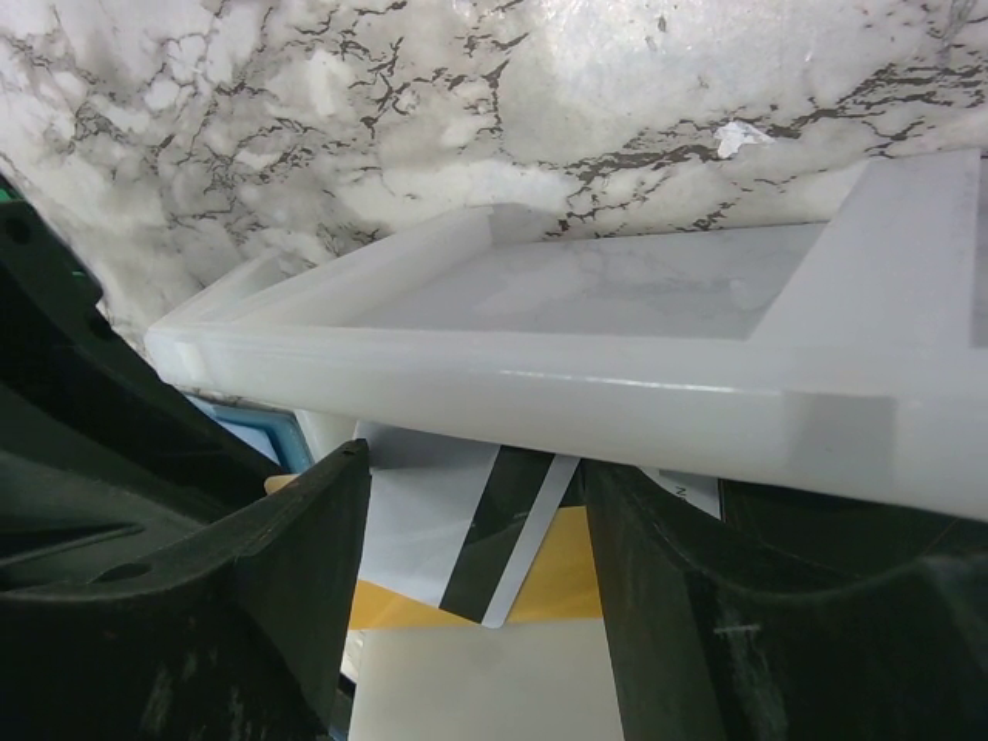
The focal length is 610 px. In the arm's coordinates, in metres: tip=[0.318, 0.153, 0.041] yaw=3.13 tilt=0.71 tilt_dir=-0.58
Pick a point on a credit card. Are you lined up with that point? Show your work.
Credit card: pixel (448, 525)
Where the gripper would land if lowered straight down: (475, 454)
Error right in the image ≈ -0.004 m
Error up in the image ≈ -0.020 m
Image right, in the arm's axes = (cos(yaw), sin(yaw)) = (cos(3.13), sin(3.13)) = (-1.000, 0.012)
Image up, in the arm's axes = (-sin(yaw), cos(yaw)) = (-0.012, -1.000)
Move = error right × image right + error up × image up = -0.004 × (-1.000, 0.012) + (-0.020) × (-0.012, -1.000) = (0.004, 0.020) m
Goal = tip + move = (0.318, 0.153) + (0.004, 0.020) = (0.322, 0.173) m
Length of the move = √(0.004² + 0.020²) = 0.02040 m
Lined up (within 0.02 m)? 0.02040 ≥ 0.02, so no
